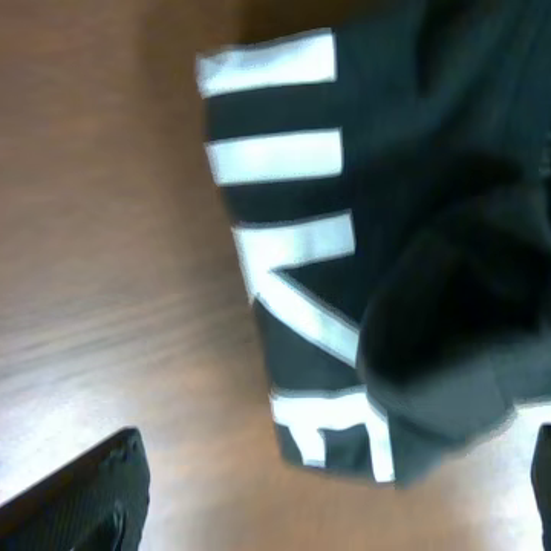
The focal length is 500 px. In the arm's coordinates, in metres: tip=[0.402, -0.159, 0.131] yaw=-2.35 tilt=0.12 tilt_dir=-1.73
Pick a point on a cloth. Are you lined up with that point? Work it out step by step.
Cloth: at (484, 155)
Where the gripper would land: (317, 275)
Error right in the image ≈ 0.061 m
Error up in the image ≈ 0.041 m
Image right, in the arm's axes = (cos(yaw), sin(yaw)) = (cos(-2.35), sin(-2.35)) = (-0.703, -0.711)
Image up, in the arm's axes = (-sin(yaw), cos(yaw)) = (0.711, -0.703)
Move = error right × image right + error up × image up = 0.061 × (-0.703, -0.711) + 0.041 × (0.711, -0.703) = (-0.014, -0.072) m
Goal = tip + move = (0.402, -0.159) + (-0.014, -0.072) = (0.388, -0.231) m
Distance to move = √((-0.014)² + (-0.072)²) = 0.073 m
Lined up (within 0.02 m)? 0.073 ≥ 0.02, so no
